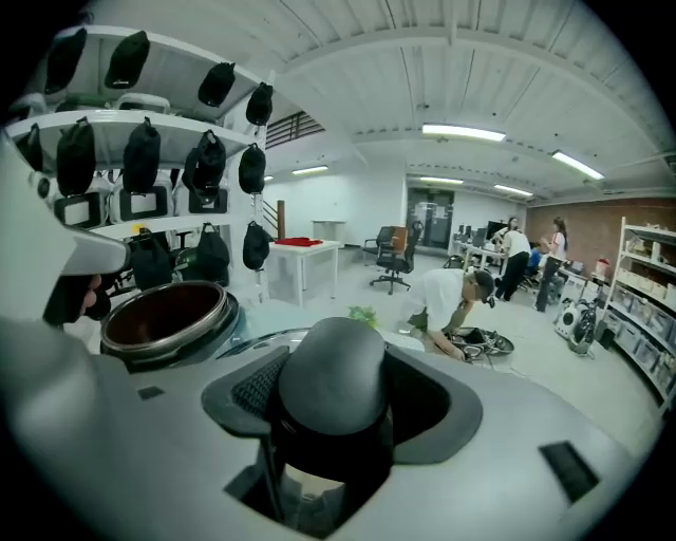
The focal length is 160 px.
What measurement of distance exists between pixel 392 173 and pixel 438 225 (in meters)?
2.249

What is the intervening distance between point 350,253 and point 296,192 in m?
2.641

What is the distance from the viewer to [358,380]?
0.274 ft

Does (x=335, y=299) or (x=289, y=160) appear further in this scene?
(x=289, y=160)

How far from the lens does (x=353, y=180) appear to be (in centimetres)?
410.1

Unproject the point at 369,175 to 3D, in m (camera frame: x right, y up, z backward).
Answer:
(0.912, 2.530, -3.932)

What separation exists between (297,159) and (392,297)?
181.70 inches

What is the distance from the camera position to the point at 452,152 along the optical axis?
2601 millimetres

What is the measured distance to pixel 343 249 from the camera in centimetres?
446.7

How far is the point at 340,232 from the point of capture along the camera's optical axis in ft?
14.244

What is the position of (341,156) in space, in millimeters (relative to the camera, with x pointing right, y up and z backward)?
(172, 3162, -3959)

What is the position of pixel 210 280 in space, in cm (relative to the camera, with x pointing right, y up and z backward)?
(-58.8, -5.5, -63.8)

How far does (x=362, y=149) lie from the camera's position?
10.832 ft

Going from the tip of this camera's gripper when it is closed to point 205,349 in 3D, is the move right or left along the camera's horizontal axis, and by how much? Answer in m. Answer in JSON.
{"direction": "left", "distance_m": 0.156}

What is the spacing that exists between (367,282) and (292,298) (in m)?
1.321

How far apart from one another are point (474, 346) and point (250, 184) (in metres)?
2.044

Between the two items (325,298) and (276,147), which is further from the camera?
(276,147)

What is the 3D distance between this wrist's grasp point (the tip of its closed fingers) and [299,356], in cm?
2.1

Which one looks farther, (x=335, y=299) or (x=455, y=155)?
(x=455, y=155)

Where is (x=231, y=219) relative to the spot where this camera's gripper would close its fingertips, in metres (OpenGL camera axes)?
(-0.499, 0.296, -0.575)

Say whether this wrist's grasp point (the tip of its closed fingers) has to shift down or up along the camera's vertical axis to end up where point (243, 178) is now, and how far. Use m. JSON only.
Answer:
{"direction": "up", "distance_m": 0.506}

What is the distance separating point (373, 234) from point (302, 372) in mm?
4377

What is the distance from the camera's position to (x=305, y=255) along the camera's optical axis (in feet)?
4.544

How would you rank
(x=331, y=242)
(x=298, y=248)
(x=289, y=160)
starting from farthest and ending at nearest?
(x=289, y=160) → (x=331, y=242) → (x=298, y=248)

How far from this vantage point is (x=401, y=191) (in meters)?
3.761

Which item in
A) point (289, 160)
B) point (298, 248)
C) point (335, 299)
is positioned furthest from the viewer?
point (289, 160)

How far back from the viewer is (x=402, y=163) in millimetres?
3548
